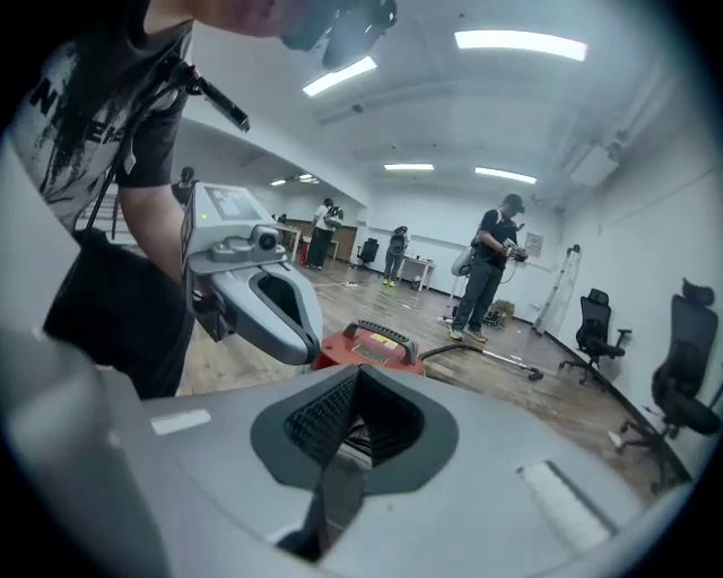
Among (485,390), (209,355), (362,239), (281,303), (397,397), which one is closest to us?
(397,397)

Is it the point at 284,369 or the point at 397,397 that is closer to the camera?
the point at 397,397

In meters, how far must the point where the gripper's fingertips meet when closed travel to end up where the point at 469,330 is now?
2.25

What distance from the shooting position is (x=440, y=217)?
3812 mm

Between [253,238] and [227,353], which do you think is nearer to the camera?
[253,238]

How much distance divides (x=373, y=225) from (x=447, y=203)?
6.616ft

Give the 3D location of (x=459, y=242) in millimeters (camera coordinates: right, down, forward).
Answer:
(2277, -966, 3637)

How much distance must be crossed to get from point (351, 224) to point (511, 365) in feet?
15.13

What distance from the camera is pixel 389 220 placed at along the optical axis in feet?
14.32

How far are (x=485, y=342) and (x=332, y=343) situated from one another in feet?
7.00

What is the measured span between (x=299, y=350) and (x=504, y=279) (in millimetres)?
4542

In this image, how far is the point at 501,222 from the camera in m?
1.33

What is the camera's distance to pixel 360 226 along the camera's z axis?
15.255 feet

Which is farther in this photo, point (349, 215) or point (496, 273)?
point (349, 215)

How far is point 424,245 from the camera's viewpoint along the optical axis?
4.03 metres

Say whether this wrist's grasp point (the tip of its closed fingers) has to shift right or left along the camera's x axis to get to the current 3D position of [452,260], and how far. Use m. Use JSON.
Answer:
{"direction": "right", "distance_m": 2.151}

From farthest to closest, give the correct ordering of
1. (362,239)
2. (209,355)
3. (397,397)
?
(362,239), (209,355), (397,397)

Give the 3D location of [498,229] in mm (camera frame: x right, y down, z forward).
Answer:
(1323, -519, 1353)

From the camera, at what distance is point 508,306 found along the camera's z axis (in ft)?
10.01

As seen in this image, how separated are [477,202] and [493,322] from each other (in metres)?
2.81

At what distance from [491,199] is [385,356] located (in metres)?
4.65

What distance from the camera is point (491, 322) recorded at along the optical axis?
2432 millimetres

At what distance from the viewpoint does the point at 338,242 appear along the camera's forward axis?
4.88 meters

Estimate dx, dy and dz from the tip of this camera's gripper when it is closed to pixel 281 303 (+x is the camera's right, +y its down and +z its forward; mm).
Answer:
(-79, -32, 64)

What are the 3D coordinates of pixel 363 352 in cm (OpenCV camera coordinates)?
(0.2, 16.2, 37.8)

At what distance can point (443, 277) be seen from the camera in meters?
3.87

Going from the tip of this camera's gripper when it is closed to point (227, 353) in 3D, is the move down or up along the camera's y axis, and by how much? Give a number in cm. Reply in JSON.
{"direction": "down", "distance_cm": 34.4}
